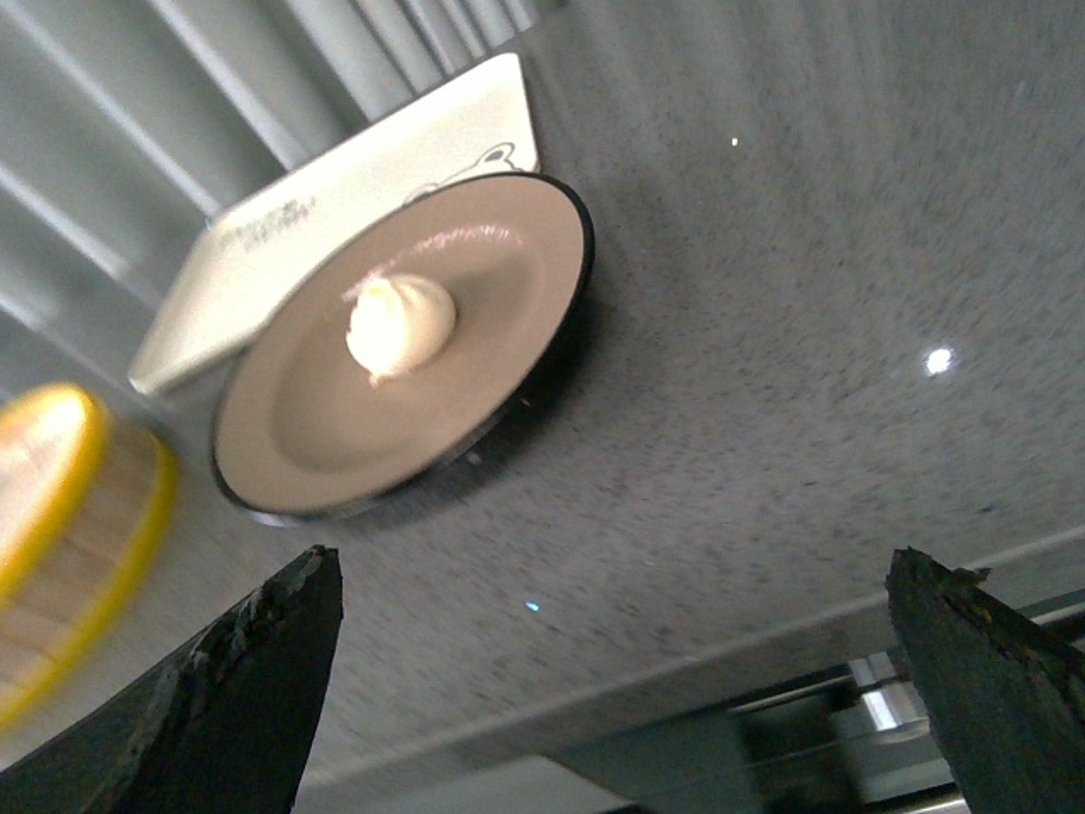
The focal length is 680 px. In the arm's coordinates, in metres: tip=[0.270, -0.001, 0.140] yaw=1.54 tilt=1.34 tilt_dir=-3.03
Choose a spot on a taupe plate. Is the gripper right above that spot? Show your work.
Taupe plate: at (314, 441)
Where the gripper would land: (806, 788)
Gap right in the picture ~ -0.190 m
Gap up in the picture ~ 0.172 m
Picture right, in the arm's axes = (cos(yaw), sin(yaw)) = (cos(1.54), sin(1.54)) = (0.031, 1.000)
Picture up, in the arm's axes = (-sin(yaw), cos(yaw)) = (-1.000, 0.031)
Move = gap right * picture right + gap up * picture up = -0.190 * (0.031, 1.000) + 0.172 * (-1.000, 0.031) = (-0.178, -0.185) m
New position = tip + move = (0.270, -0.001) + (-0.178, -0.185) = (0.092, -0.186) m
Length of the move = sqrt((-0.178)**2 + (-0.185)**2) = 0.257 m
Lined up (within 0.02 m)? 0.257 >= 0.02, so no
